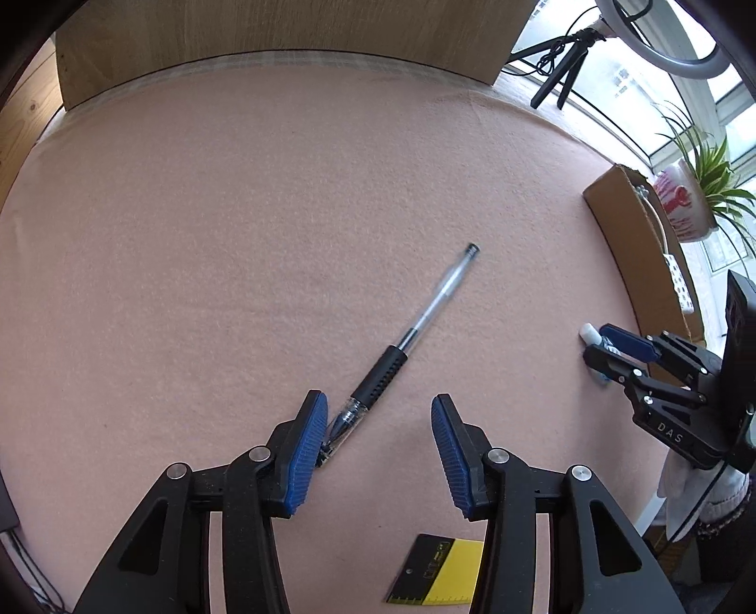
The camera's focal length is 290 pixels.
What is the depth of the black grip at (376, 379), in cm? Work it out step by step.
Real size ≈ 3.1 cm
Edges: (360, 402), (400, 349)
Size in the image = √((400 - 360)² + (402 - 349)²) = 66 px
Depth = focal length · real size / size in the image = 290 · 3.1 / 66 = 13.6 cm
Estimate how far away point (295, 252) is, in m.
0.141
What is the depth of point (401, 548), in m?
0.116
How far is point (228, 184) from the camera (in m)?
0.139
